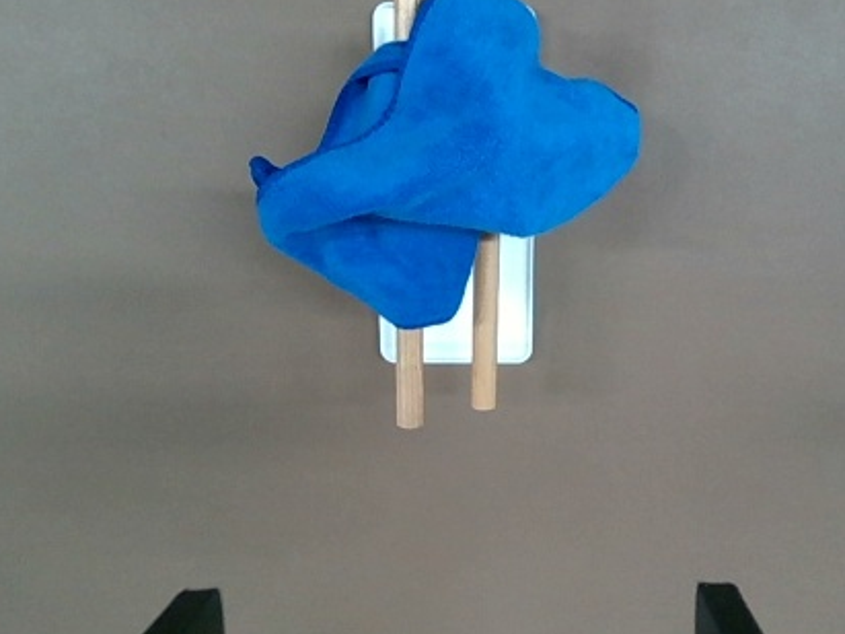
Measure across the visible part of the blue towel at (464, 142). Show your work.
Actual size ≈ 15.5 cm
Endpoints: (323, 275), (544, 68)
Size in the image = sqrt((544 - 323)^2 + (275 - 68)^2) = 303 px
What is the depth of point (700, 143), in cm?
54.2
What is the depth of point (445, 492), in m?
0.587
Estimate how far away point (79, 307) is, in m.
0.551
